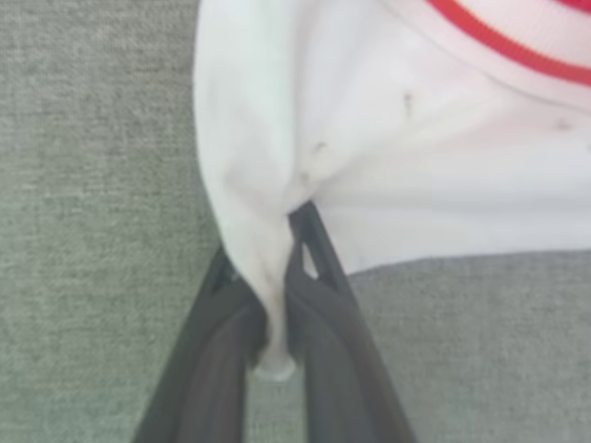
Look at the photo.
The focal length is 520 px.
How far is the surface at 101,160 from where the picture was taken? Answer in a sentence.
Looking through the camera, the surface at 101,160 is about 10cm away.
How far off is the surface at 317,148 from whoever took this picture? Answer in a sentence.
The picture puts the surface at 317,148 at a depth of 9cm.
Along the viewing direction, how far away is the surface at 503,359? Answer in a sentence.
From the lens, the surface at 503,359 is about 12cm away.
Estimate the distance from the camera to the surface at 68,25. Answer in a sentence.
The z-distance from the camera to the surface at 68,25 is 10cm.
